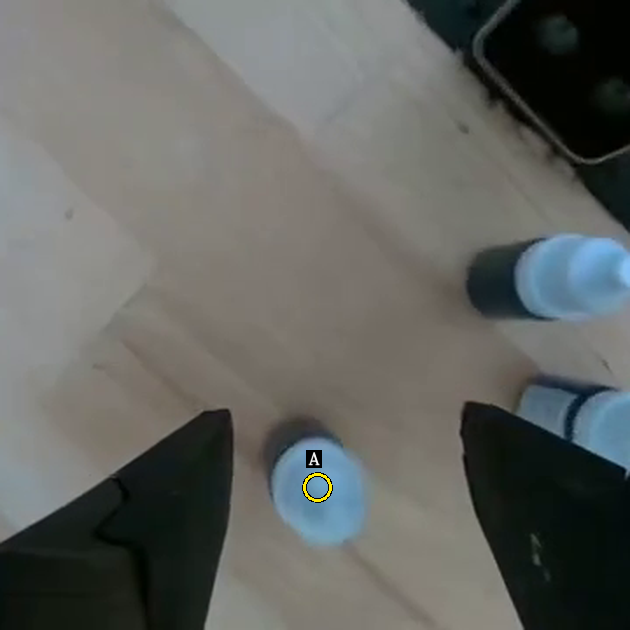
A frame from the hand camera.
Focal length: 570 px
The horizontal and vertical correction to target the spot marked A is 1 cm to the left and 1 cm down.
